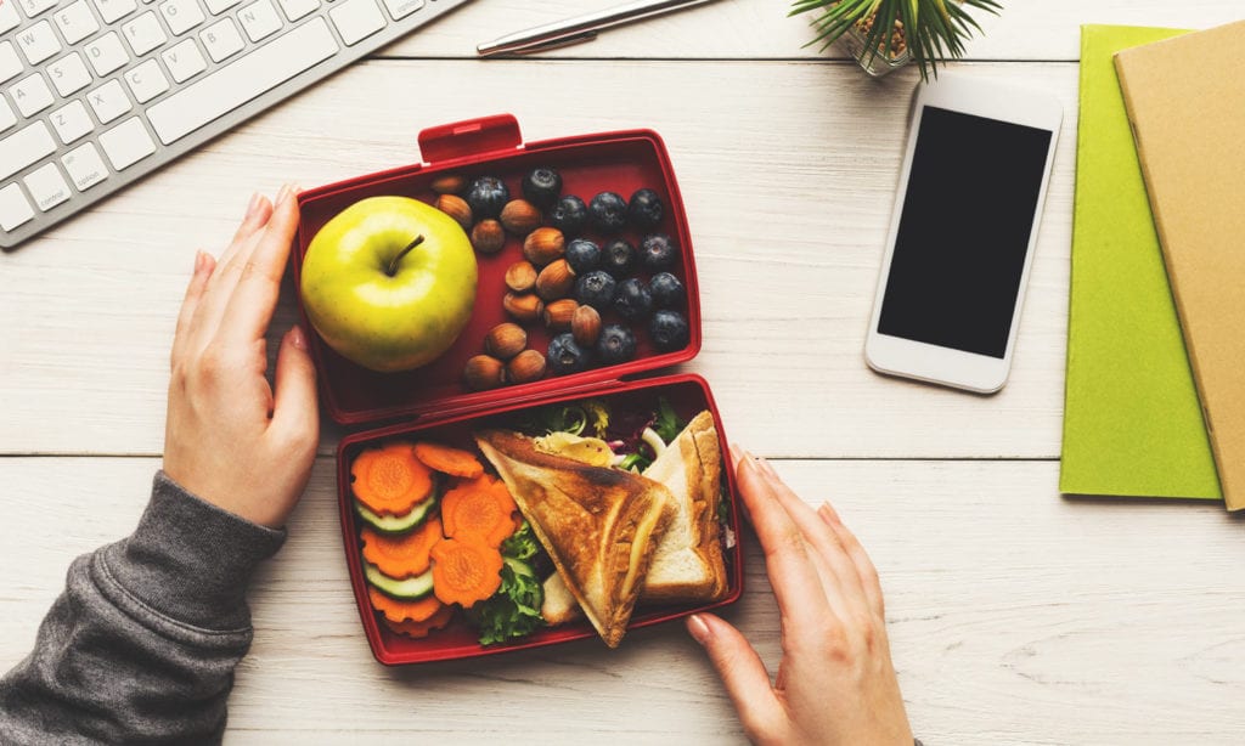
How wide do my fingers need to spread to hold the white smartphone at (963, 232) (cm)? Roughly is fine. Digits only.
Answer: 6
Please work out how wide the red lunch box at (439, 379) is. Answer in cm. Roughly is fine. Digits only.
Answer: 18
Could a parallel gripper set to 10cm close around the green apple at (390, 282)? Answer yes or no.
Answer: yes
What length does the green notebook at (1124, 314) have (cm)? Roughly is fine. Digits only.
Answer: 22
